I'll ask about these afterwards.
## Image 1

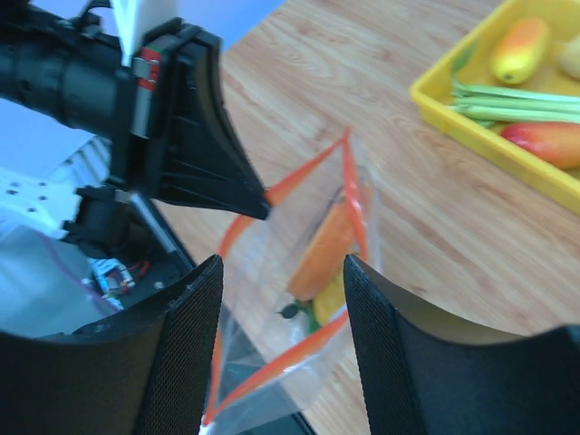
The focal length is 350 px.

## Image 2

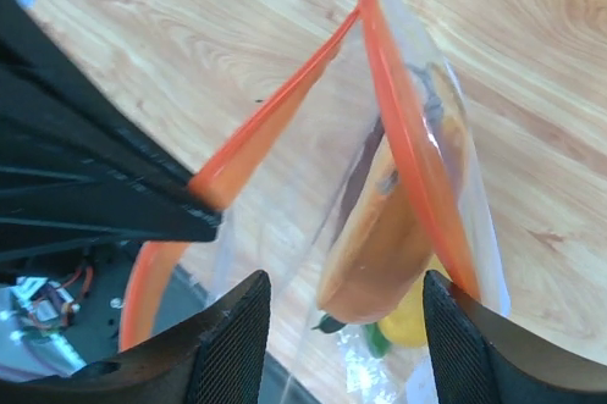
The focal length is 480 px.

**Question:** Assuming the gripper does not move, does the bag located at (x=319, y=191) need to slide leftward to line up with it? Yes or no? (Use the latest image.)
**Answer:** No

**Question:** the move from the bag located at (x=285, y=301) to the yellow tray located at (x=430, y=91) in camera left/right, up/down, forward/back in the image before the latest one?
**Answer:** 8.0 inches right, 11.4 inches up, 0.8 inches forward

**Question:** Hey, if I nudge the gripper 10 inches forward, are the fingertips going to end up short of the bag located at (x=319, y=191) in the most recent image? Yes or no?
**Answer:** No

